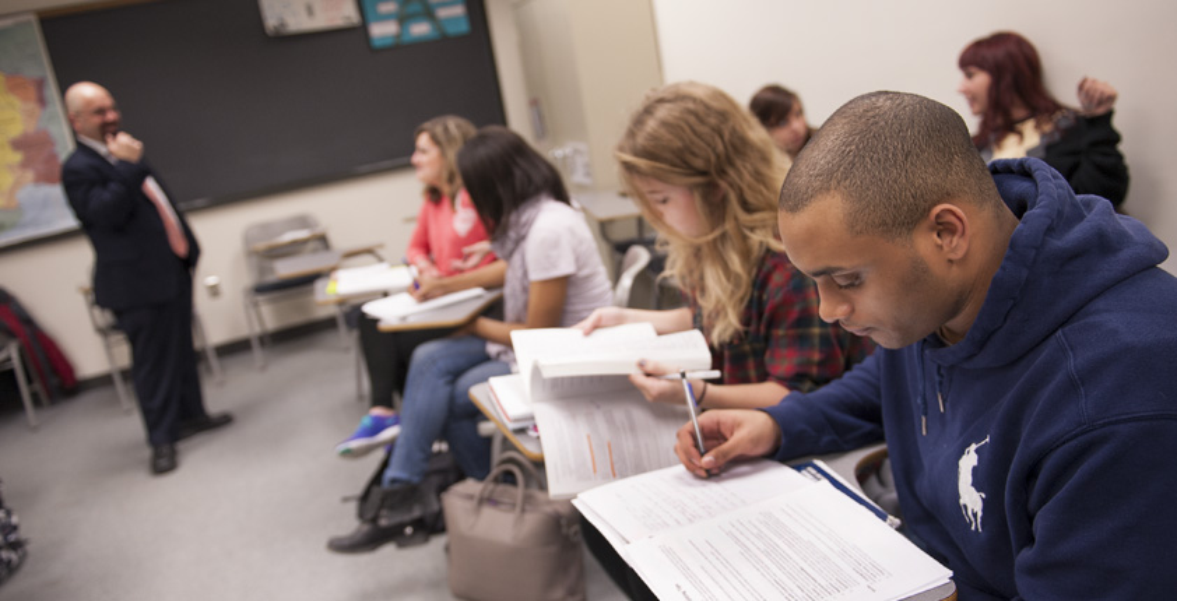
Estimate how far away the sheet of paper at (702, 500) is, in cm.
107.6
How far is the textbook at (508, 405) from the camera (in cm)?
159.4
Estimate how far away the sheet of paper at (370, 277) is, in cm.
312.7
